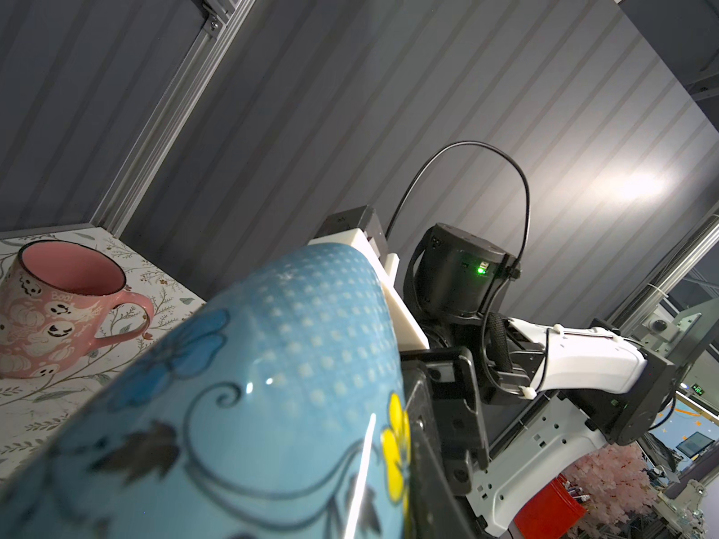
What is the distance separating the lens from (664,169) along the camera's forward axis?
60.2 cm

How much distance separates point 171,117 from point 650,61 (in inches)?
36.93

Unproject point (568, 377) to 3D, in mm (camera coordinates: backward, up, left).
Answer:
(-297, -104, -216)

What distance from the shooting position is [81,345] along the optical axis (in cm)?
36.5

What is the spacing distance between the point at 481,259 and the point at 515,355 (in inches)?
4.18

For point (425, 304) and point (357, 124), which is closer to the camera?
point (425, 304)

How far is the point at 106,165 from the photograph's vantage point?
0.58 m

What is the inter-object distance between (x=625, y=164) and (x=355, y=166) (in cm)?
57.1

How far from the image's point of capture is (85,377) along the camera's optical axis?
1.279ft

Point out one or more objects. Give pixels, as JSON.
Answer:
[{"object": "mug", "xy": [275, 373]}]

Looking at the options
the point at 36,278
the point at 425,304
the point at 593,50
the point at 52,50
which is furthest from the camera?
the point at 593,50

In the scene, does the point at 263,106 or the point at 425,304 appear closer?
the point at 425,304

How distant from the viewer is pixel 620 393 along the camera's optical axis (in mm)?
341

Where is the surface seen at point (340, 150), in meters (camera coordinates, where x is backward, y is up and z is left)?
(-0.622, 0.226, 0.035)

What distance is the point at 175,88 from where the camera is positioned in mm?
585

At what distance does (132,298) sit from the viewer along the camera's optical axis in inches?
14.69

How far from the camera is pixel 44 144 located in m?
0.47
